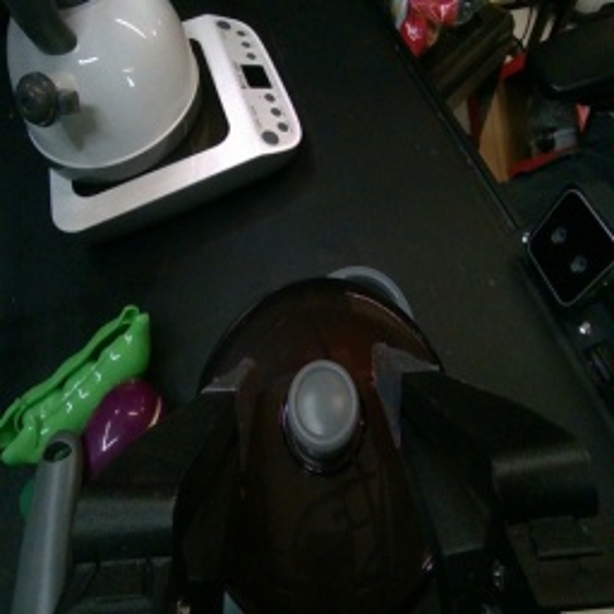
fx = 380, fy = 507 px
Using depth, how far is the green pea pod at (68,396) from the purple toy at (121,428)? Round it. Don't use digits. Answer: Four centimetres.
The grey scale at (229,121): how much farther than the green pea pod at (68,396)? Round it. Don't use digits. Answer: Nine centimetres.
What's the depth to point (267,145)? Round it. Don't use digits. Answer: Twenty-nine centimetres.
